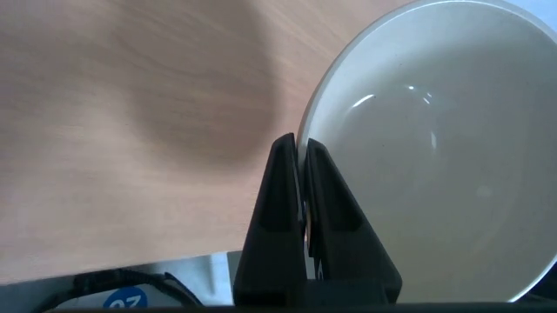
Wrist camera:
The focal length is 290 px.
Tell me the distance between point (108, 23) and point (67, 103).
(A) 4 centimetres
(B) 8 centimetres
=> A
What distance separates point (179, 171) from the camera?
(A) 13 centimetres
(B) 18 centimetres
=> A
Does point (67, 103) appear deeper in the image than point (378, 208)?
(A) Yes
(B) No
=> B
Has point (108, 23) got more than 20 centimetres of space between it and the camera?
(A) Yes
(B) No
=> B
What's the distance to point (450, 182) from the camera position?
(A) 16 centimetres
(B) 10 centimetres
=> A
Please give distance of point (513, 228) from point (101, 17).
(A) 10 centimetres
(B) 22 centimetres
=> B
